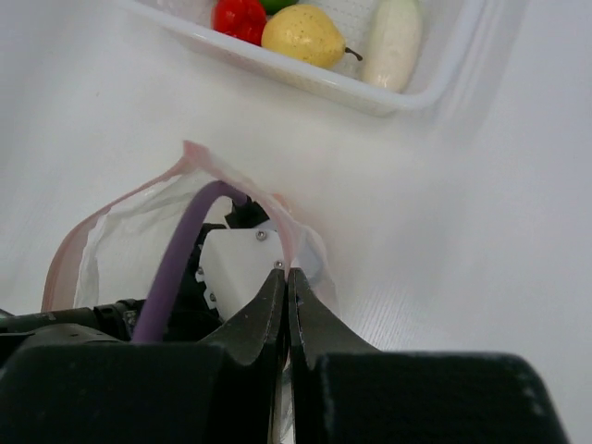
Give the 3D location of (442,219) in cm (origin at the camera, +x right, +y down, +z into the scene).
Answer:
(16.4, -0.6, 40.3)

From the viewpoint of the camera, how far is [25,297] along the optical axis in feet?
1.32

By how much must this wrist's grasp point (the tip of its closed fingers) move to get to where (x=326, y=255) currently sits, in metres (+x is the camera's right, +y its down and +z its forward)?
(0.037, 0.013, 0.247)

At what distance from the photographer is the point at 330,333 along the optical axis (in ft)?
0.27

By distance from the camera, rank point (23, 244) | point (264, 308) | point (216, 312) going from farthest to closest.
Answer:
point (23, 244) → point (216, 312) → point (264, 308)

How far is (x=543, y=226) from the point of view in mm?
399

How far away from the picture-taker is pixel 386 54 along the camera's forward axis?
0.38m

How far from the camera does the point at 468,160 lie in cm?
41.4

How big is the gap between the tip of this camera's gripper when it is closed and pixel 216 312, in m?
0.08

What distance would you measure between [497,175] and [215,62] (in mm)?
361

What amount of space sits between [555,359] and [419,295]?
0.15m

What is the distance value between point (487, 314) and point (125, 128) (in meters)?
0.47

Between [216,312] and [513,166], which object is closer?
[216,312]

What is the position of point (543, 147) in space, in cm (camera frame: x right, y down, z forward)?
(28.6, -9.0, 41.4)

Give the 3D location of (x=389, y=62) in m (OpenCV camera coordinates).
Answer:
(0.098, -0.169, 0.375)

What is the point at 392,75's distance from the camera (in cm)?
37.6

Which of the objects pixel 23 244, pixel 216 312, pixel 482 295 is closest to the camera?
pixel 216 312

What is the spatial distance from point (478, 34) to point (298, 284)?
46.4 centimetres

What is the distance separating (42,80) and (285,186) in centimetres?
33.8

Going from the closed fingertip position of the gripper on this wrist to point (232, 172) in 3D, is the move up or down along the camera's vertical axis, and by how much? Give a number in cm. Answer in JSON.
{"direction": "up", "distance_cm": 8.1}

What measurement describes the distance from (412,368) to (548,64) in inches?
21.08

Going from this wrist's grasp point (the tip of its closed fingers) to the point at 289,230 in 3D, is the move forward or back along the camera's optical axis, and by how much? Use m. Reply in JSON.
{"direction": "forward", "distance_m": 0.044}

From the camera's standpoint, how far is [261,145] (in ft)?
1.39

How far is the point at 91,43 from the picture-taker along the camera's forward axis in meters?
0.46

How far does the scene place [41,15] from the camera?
1.526ft

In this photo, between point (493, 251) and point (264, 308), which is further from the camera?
point (493, 251)

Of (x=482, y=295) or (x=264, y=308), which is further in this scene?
(x=482, y=295)
